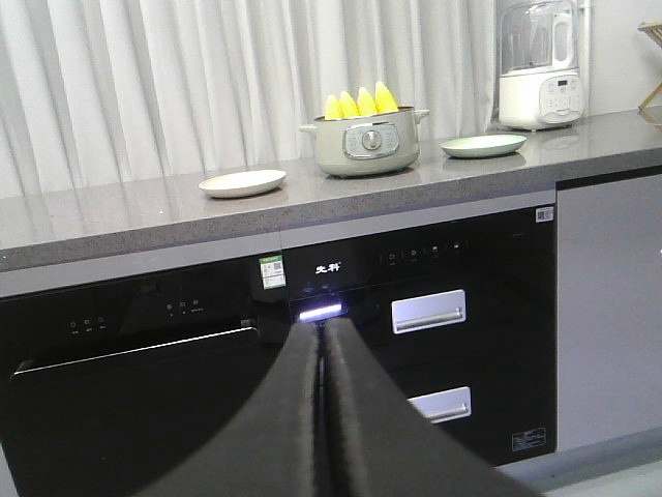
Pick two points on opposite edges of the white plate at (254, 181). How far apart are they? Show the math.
Physical span ≈ 17.4 cm
Edge pixels: (203, 189), (283, 178)
Span in the image = √((283 − 203)² + (189 − 178)²) = 81 px
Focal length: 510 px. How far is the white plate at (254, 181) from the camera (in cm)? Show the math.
Depth = focal length × physical span / span in the image = 510 × 17.4 / 81 = 109.6 cm
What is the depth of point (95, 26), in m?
1.447
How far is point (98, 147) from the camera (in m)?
1.515
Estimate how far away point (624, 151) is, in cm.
109.3
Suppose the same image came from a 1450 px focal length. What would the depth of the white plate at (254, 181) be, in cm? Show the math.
Depth = focal length × physical span / span in the image = 1450 × 17.4 / 81 = 311.5 cm
